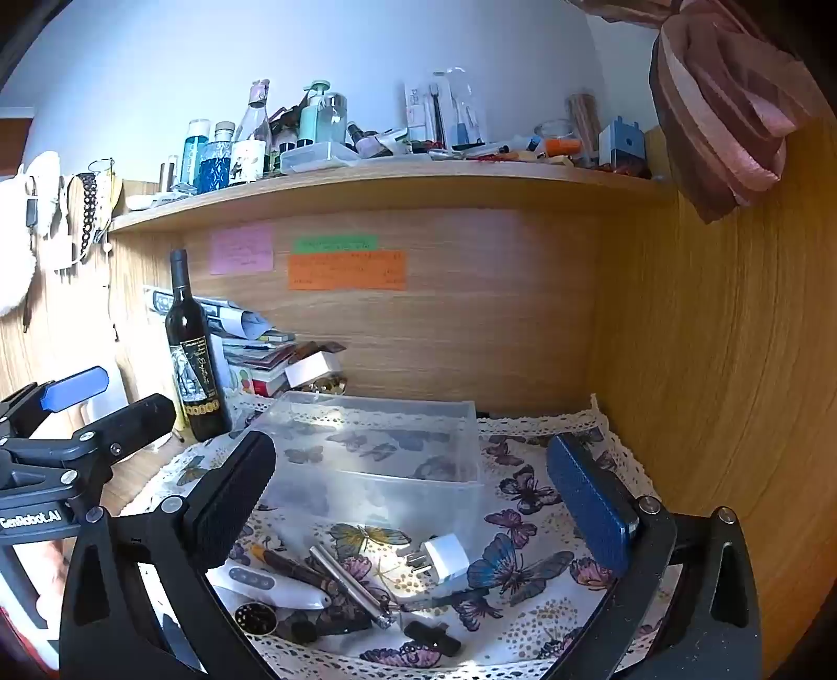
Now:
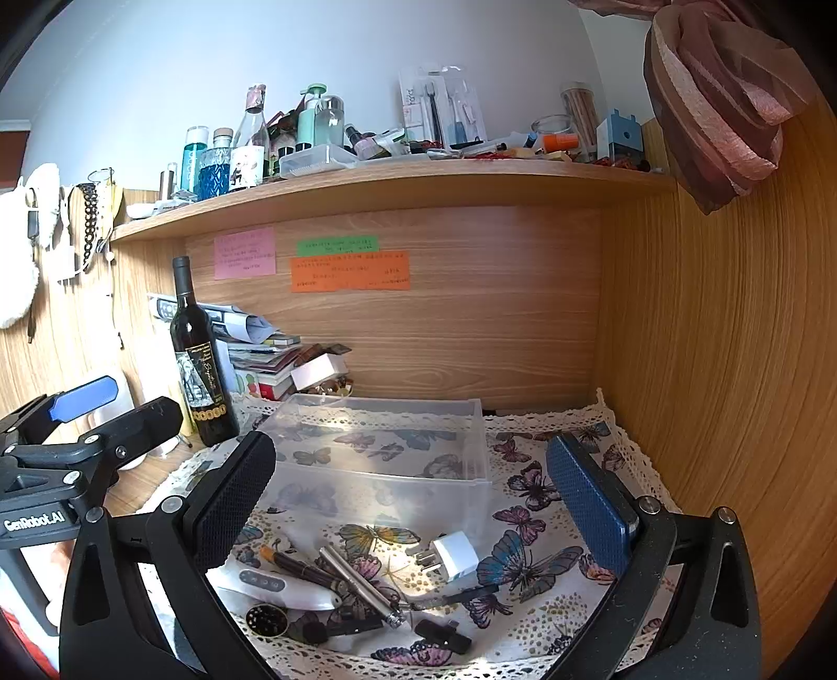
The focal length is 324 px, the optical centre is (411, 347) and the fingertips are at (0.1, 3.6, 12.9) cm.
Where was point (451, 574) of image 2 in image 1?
[442, 576]
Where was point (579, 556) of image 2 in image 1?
[569, 562]
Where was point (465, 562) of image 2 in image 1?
[456, 564]
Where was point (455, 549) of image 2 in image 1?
[446, 551]
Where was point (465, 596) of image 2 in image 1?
[455, 598]
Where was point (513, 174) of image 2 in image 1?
[514, 177]
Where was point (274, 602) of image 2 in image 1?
[264, 600]
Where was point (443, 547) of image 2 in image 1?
[434, 549]
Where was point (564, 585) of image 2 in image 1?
[554, 590]
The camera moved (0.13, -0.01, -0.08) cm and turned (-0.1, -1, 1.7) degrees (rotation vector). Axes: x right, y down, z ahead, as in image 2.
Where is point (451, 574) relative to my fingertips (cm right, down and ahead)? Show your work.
In image 1: (442, 576)
Lens distortion: too large to triangulate
Depth by eye ≈ 21.1 cm
Right of the camera ≈ 3.2 cm
Down from the camera ≈ 18.2 cm
Offset = (right, down, depth) - fingertips = (3.2, 18.2, 21.1) - (0.1, 3.6, 12.9) = (3.1, 14.6, 8.2) cm
Between the fingers? no
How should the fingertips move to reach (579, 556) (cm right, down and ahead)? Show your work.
In image 1: (569, 562)
Lens distortion: too large to triangulate
Depth by eye ≈ 20.7 cm
Right of the camera ≈ 14.4 cm
Down from the camera ≈ 18.0 cm
Offset = (right, down, depth) - fingertips = (14.4, 18.0, 20.7) - (0.1, 3.6, 12.9) = (14.3, 14.4, 7.8) cm
Between the fingers? no
